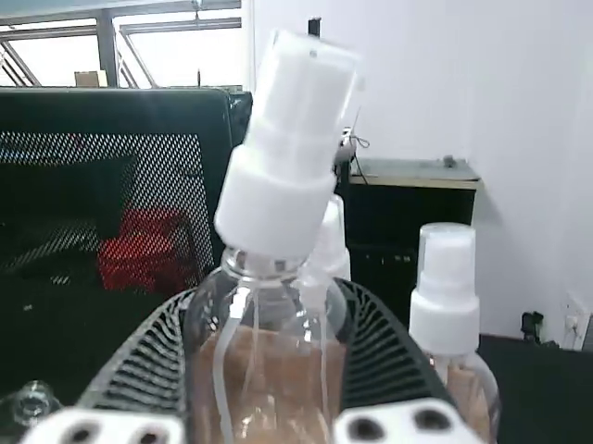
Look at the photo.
> Between the spot at (556, 92) and the pale wall at (416, 83), what's the distance (m)? Just the number.
0.48
> How far away from the viewer does the spot at (537, 29) sit (m)? Just the number.
1.37
> Does the pale wall at (416, 83) appear deeper in the image than the spot at (426, 379)?
Yes
